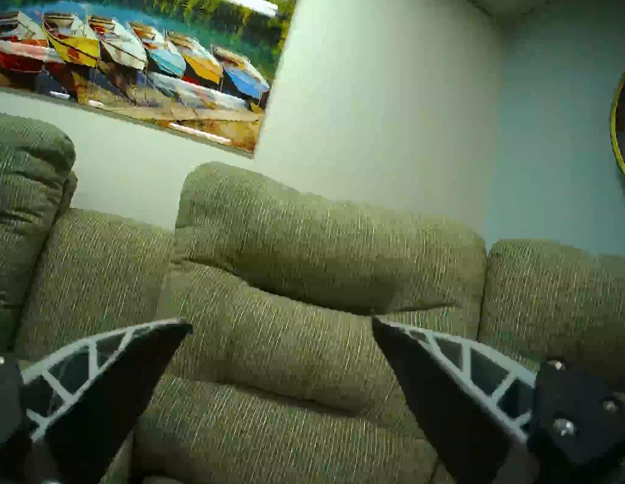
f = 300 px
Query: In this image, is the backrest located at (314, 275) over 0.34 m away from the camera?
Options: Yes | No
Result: Yes
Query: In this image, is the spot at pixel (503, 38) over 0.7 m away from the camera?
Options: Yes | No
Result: Yes
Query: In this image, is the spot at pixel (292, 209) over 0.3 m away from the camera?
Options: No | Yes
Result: Yes
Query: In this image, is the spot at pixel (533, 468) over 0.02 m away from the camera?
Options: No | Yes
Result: Yes
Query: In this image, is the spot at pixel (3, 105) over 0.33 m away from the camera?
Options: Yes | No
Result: Yes
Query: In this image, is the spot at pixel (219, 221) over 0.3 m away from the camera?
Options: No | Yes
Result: Yes
